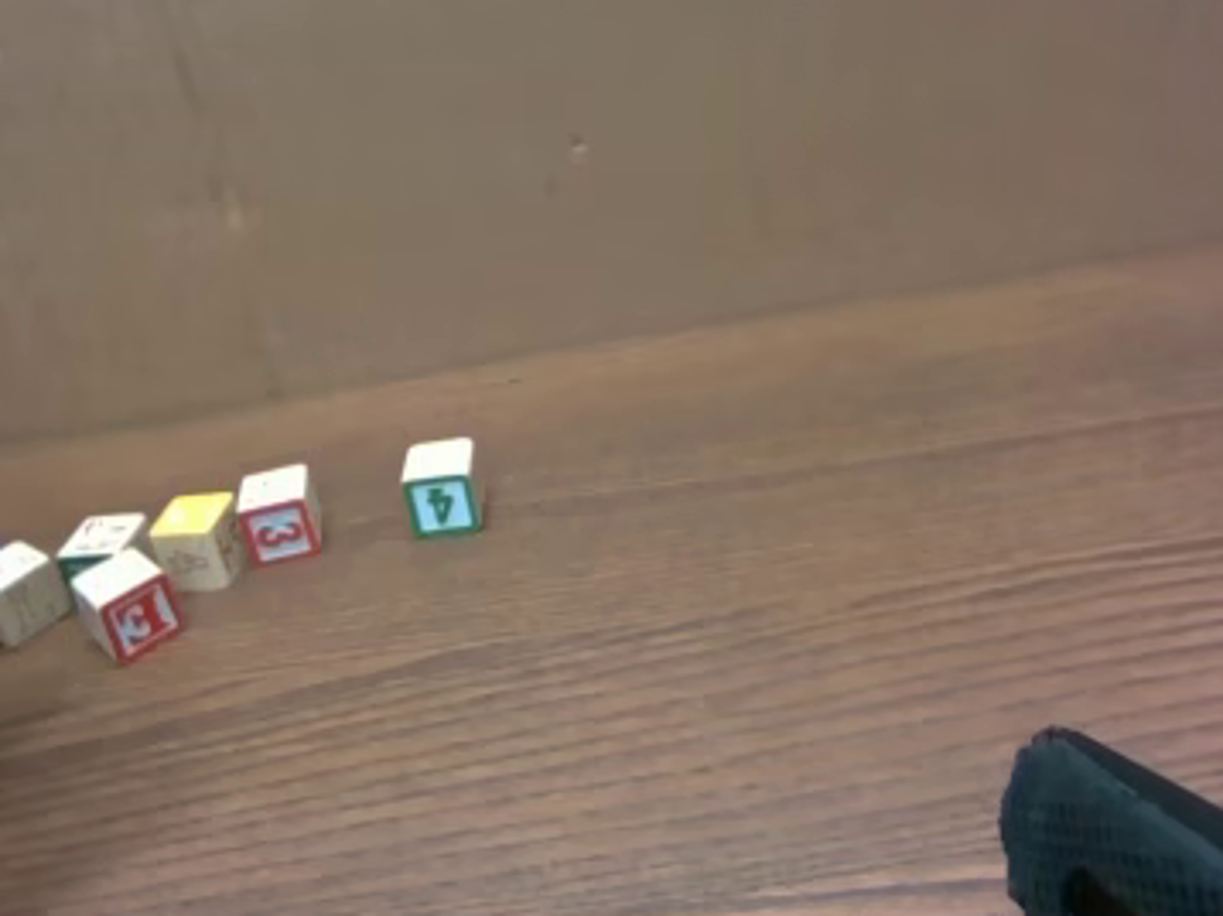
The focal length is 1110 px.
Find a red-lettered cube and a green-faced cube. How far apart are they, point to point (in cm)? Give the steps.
Red-lettered cube: pixel (275, 500), depth ≈ 48.0 cm
Green-faced cube: pixel (442, 500), depth ≈ 47.8 cm
Gap in the image plane ≈ 7.2 cm
Depth gap = 48.0 − 47.8 = 0.2 cm
Distance = √(gap in the image plane² + depth gap²) = √(7.2² + 0.2²) = 7.2 cm
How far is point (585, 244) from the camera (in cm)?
61.1
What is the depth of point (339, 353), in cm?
64.3
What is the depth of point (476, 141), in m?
0.587
